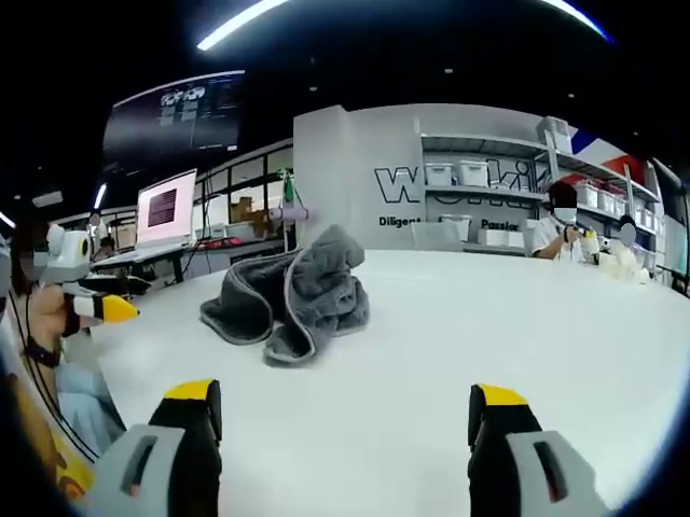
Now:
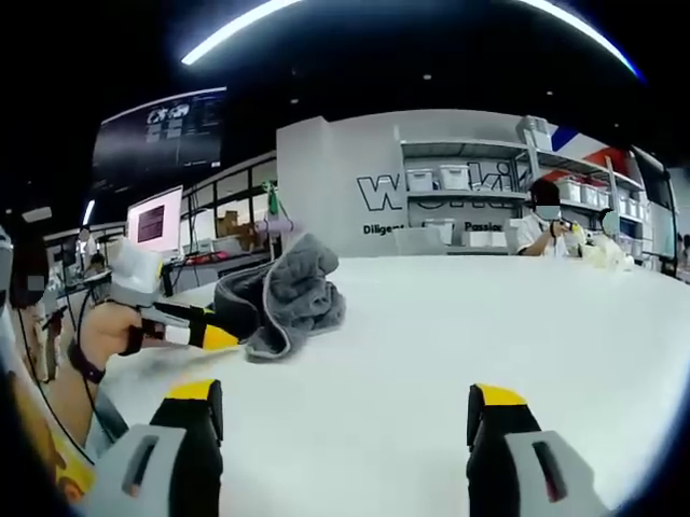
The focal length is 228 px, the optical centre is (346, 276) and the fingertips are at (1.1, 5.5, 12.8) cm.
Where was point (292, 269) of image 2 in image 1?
[319, 263]
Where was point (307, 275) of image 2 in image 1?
[333, 269]
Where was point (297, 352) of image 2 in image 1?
[321, 355]
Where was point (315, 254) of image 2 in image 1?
[343, 248]
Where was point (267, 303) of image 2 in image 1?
[289, 299]
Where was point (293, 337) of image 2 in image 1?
[318, 338]
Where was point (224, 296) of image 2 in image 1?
[235, 286]
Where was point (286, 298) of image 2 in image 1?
[310, 295]
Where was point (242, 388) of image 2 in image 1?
[253, 390]
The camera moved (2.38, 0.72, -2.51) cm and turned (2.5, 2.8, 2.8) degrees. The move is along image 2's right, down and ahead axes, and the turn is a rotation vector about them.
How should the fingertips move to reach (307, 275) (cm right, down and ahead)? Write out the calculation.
Same point in image 1: (333, 269)
Lens distortion: small
With the camera's turn undone = (333, 269) rotated by (-2.5, -2.8, -2.8) degrees = (322, 280)
Shift in x = 322 - 307 = 15 px
Pixels from centre = 322 - 346 = -24 px
Depth = (focal length * move right - pixels from centre * move ahead) / shift = (228 * 2.38 - (-24) * (-2.51)) / 15 = (542.64 - 60.24) / 15 = 482.4 / 15 = 32.2 cm
Right of the camera = (x - centre x) * depth / focal length = (307 - 346) * 32.2 / 228 = -5.5 cm
Down from the camera = (y - centre y) * depth / focal length = (275 - 276) * 32.2 / 228 = -0.1 cm
Offset = (right, down, depth) - fingertips = (-5.5, -0.1, 32.2) - (1.1, 5.5, 12.8) = (-6.6, -5.6, 19.4) cm
If I closed now, would that point be between the fingertips? no
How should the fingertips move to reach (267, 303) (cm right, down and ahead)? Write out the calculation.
Same point in image 1: (289, 299)
Lens distortion: too large to triangulate
Estimated depth: about 27.9 cm
Right of the camera: about -10.1 cm
Down from the camera: about 3.5 cm
Offset = (right, down, depth) - fingertips = (-10.1, 3.5, 27.9) - (1.1, 5.5, 12.8) = (-11.2, -2.0, 15.1) cm
If I closed now, would that point be between the fingertips? no
